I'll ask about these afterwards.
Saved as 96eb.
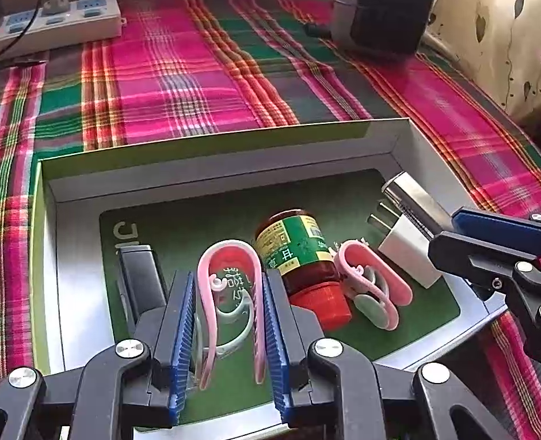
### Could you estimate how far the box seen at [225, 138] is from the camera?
The range from the camera to the box seen at [225, 138] is 7.5 in.

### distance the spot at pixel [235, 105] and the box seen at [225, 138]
distance from the spot at pixel [235, 105] to the box seen at [225, 138] is roughly 3.4 in

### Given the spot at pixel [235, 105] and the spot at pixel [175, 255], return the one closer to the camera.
The nearer to the camera, of the spot at pixel [235, 105] and the spot at pixel [175, 255], is the spot at pixel [175, 255].

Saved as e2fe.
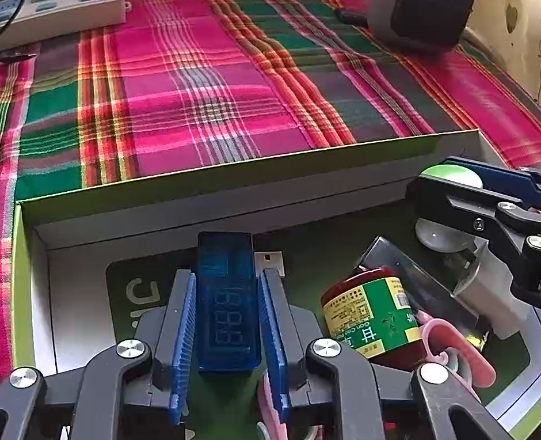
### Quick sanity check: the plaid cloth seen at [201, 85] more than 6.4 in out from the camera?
Yes.

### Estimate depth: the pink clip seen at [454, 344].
From where the picture was taken, the pink clip seen at [454, 344] is about 5.1 in away.

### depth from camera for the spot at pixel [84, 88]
The scene depth at the spot at pixel [84, 88] is 7.7 in.

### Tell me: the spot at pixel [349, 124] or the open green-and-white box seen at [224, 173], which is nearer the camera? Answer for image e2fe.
From the camera's viewpoint, the closer of the spot at pixel [349, 124] and the open green-and-white box seen at [224, 173] is the open green-and-white box seen at [224, 173].

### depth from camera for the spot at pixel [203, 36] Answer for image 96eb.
Seen from the camera, the spot at pixel [203, 36] lies at a depth of 13.2 in.

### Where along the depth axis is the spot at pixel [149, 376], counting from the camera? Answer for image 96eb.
The camera sees the spot at pixel [149, 376] at a depth of 2.9 in.

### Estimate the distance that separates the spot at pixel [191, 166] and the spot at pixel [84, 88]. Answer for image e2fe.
The distance separating the spot at pixel [191, 166] and the spot at pixel [84, 88] is roughly 3.9 in.

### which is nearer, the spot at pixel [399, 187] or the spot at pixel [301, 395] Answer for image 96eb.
Of the spot at pixel [399, 187] and the spot at pixel [301, 395], the one in front from the camera's view is the spot at pixel [301, 395].

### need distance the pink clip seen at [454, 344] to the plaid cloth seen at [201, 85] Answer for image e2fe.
The distance from the pink clip seen at [454, 344] to the plaid cloth seen at [201, 85] is 8.1 in.

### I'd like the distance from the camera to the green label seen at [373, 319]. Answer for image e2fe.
Relative to the camera, the green label seen at [373, 319] sits at a depth of 4.5 in.

